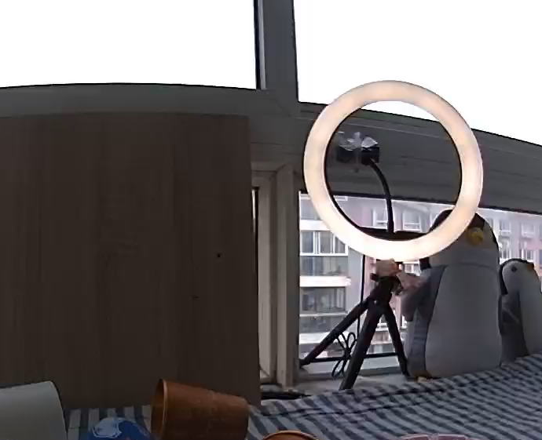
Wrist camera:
What's the camera depth reading for the spot at (540, 289)? Tell me briefly.
Roughly 84.3 centimetres from the viewpoint.

If I drew a straight line from the spot at (382, 191) to the spot at (449, 285), how long would it be? Answer in a sentence.
I get 18.9 centimetres.

What's the spatial distance between the spot at (293, 209) and the spot at (65, 367)? Answer in a sentence.
It's about 40.9 centimetres.

Hey, which is nearer the camera, the spot at (16, 144) or the spot at (293, 209)? Answer in a sentence.
Pretty sure it's the spot at (16, 144).

Identify whichever of the spot at (65, 367) and the spot at (382, 191) lies farther from the camera. Answer in a sentence.
The spot at (382, 191) is more distant.

At what distance from the camera does the spot at (302, 331) appear? Answer in a sentence.
I'd say 77.7 centimetres.

At what distance from the camera does the spot at (449, 285) appear? Tell me briefly.
Approximately 75.6 centimetres.

